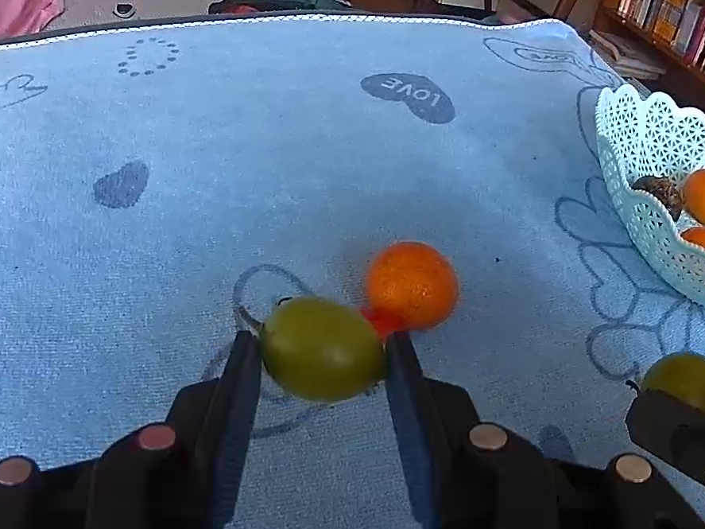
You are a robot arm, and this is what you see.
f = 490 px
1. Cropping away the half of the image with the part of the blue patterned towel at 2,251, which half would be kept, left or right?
right
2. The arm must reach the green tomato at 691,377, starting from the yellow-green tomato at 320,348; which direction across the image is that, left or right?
right
